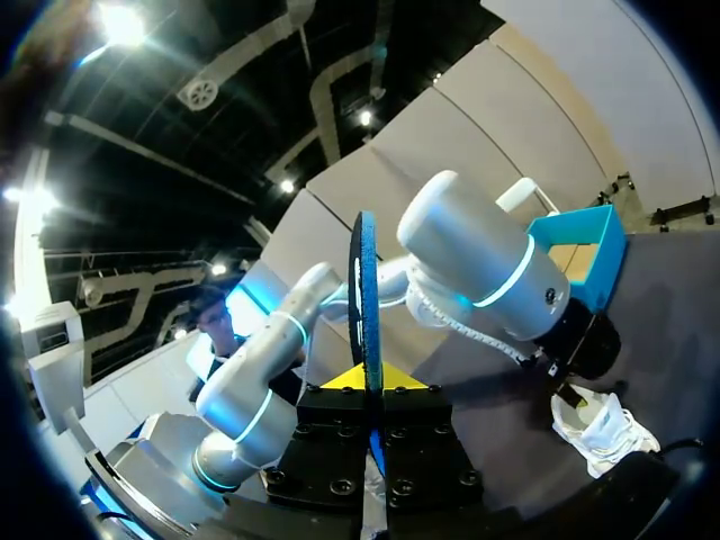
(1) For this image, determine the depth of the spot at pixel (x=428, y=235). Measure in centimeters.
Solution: It's about 20.0 cm away.
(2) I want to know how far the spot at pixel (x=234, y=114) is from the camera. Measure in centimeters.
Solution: Depth: 282.7 cm.
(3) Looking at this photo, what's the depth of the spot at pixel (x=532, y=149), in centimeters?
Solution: 148.2 cm.
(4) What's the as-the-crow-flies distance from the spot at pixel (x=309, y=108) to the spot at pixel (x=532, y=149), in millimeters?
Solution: Close to 4344 mm.
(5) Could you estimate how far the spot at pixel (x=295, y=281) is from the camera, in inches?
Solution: I'd estimate 76.1 in.
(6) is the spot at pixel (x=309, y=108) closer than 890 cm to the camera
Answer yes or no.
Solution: Yes
